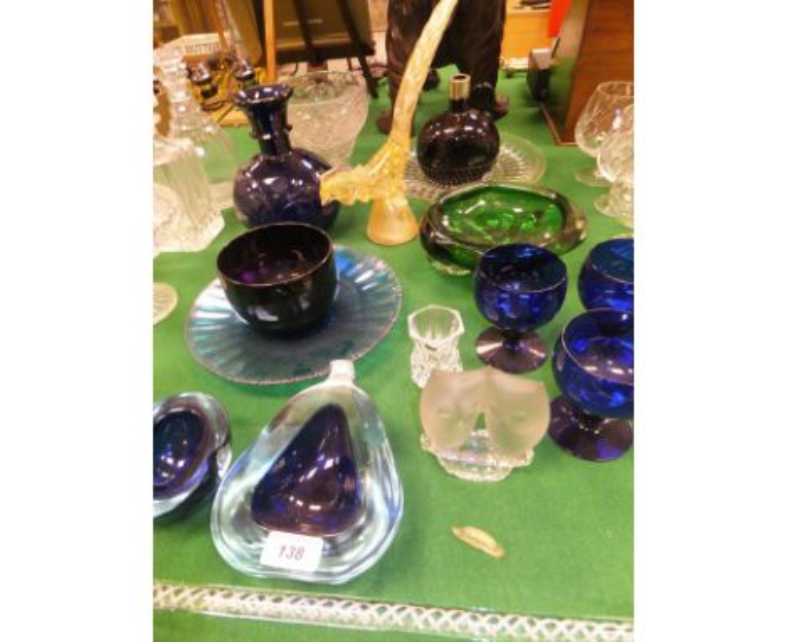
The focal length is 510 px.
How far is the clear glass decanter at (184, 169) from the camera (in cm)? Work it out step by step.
Endpoints: (156, 99), (158, 255)
True span ≈ 21.3 cm
Apparent span = √((158 - 156)² + (255 - 99)²) = 156 px
Depth = focal length × true span / apparent span = 510 × 21.3 / 156 = 69.6 cm
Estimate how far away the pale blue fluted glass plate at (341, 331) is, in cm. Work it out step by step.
Endpoints: (189, 350), (402, 289)
True span ≈ 21.8 cm
Apparent span = √((402 - 189)² + (350 - 289)²) = 222 px
Depth = focal length × true span / apparent span = 510 × 21.8 / 222 = 50.1 cm
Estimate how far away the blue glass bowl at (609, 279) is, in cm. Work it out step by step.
Endpoints: (613, 238), (613, 309)
True span ≈ 6.9 cm
Apparent span = 309 - 238 = 71 px
Depth = focal length × true span / apparent span = 510 × 6.9 / 71 = 49.6 cm
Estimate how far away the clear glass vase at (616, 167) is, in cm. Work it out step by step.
Endpoints: (632, 104), (631, 230)
True span ≈ 16.7 cm
Apparent span = √((632 - 631)² + (230 - 104)²) = 126 px
Depth = focal length × true span / apparent span = 510 × 16.7 / 126 = 67.6 cm
